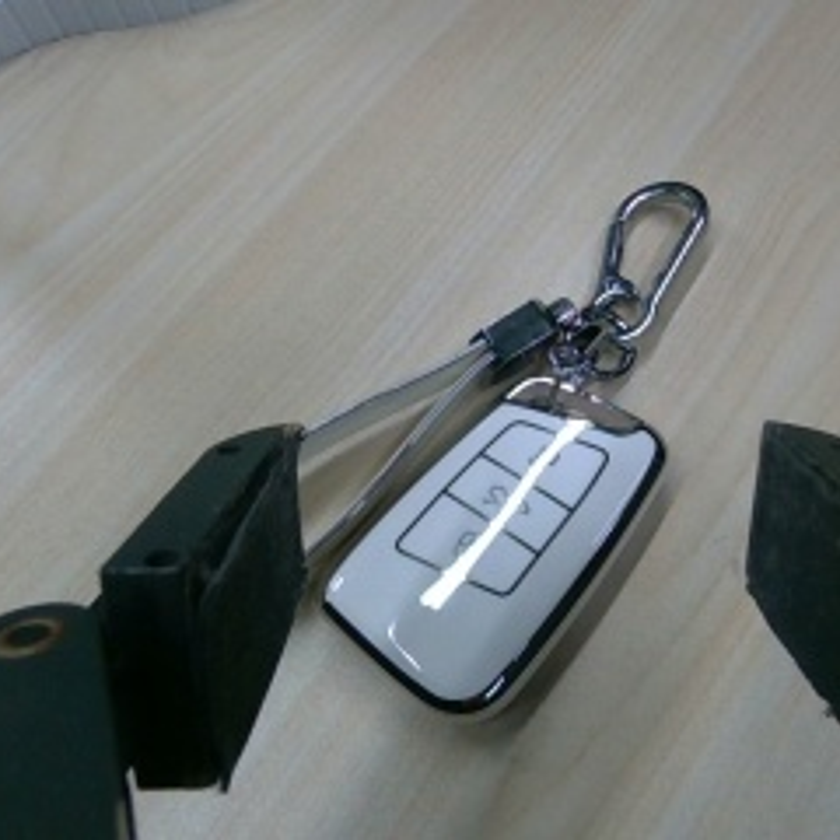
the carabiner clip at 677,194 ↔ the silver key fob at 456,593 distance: 0.110 m
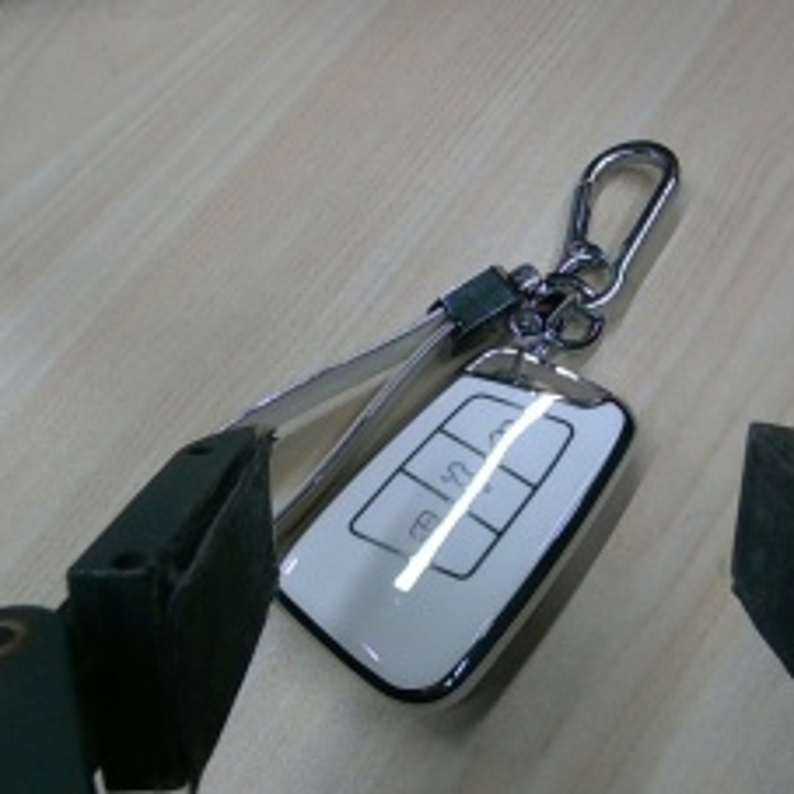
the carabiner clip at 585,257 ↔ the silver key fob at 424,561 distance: 0.076 m
